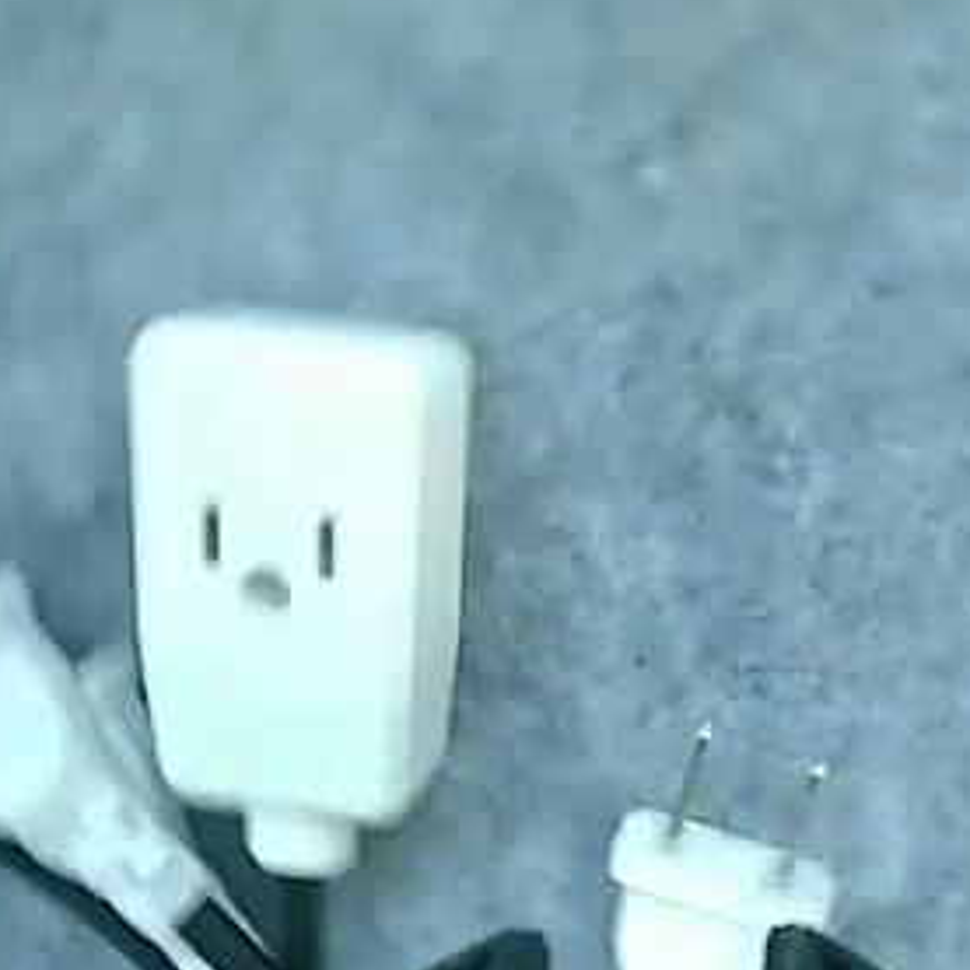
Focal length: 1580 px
Looking at the picture, what's the actual width of the socket at [295, 562]?
About 3.2 cm.
How long is the socket at [295, 562] from one end to the other?
About 5.8 cm.
What depth would a depth sensor at the camera report for the socket at [295, 562]?
About 15.4 cm.
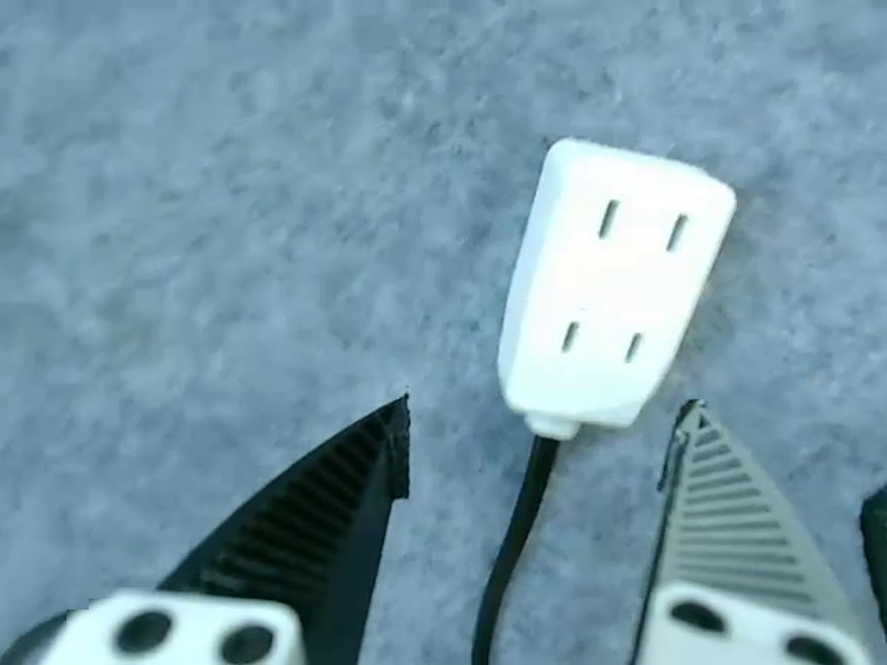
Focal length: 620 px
Looking at the picture, what's the actual width of the white two-outlet socket at [610, 284]?
About 3.4 cm.
How long is the white two-outlet socket at [610, 284] from one end to the other?
About 5.9 cm.
What depth would a depth sensor at the camera report for the white two-outlet socket at [610, 284]?
About 11.2 cm.
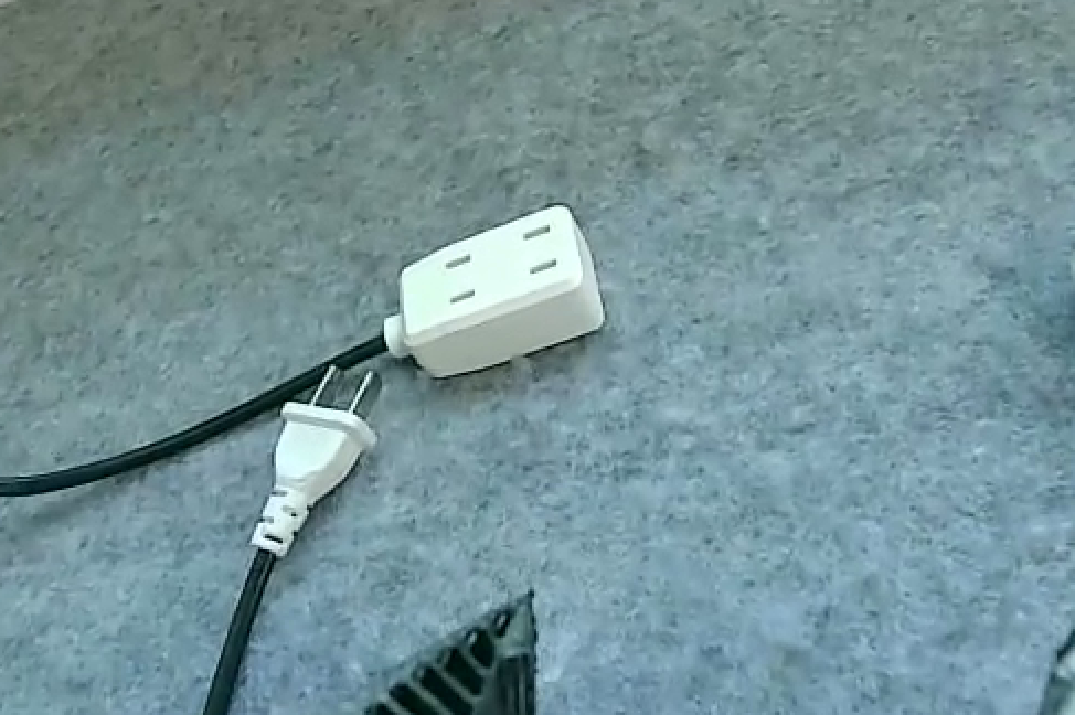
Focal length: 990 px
Looking at the picture, what's the actual width of the triple socket at [504, 296]?
About 3.1 cm.
How long is the triple socket at [504, 296] from one end to the other?
About 5.0 cm.
What depth would a depth sensor at the camera report for the loose plug at [318, 444]?
About 24.2 cm.
